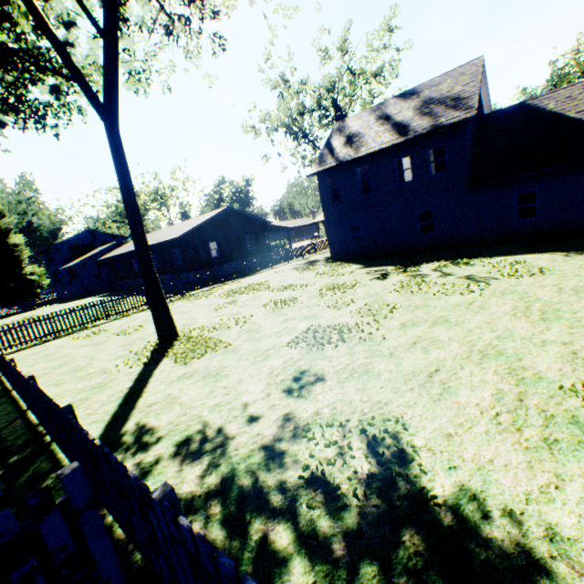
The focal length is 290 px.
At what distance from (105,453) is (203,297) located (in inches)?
646

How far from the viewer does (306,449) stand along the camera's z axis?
12.8 ft

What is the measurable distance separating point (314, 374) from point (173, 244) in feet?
88.4

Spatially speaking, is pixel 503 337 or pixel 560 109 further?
pixel 560 109

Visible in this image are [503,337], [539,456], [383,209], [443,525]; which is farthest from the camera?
[383,209]

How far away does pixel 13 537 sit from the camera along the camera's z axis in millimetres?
2113

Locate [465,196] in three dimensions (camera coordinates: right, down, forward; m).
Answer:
(10.19, -5.59, 17.12)

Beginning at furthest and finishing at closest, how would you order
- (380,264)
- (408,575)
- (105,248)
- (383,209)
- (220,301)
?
(105,248) > (383,209) > (380,264) > (220,301) > (408,575)

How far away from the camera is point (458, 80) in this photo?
18.6 metres

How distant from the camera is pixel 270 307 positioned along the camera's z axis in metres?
12.2

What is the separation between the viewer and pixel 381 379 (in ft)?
17.0

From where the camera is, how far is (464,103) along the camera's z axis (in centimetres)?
1681

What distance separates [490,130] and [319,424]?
72.3 ft

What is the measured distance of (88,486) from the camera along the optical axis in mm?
2467

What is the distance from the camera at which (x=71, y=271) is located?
4450 cm

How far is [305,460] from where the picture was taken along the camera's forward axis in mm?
3717

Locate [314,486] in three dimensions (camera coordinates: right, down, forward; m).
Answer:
(0.25, 2.17, 3.25)

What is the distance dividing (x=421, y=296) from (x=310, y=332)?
13.4 feet

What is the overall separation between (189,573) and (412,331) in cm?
620

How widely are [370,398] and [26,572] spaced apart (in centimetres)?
409

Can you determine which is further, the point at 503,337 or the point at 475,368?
the point at 503,337

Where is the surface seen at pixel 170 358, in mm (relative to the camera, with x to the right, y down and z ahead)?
(-3562, 1935, 8539)

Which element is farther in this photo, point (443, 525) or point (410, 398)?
point (410, 398)
